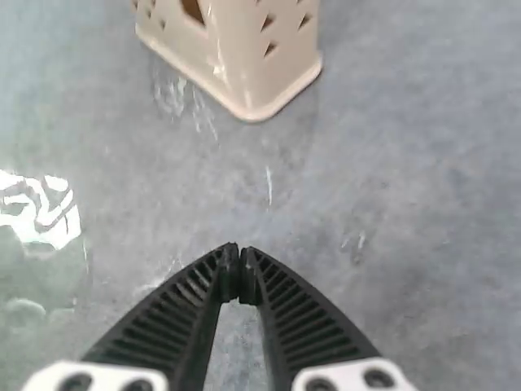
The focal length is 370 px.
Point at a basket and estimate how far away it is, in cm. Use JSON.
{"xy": [236, 53], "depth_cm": 20.0}
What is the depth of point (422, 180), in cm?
20.1
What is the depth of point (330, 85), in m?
0.24
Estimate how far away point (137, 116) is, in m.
0.25
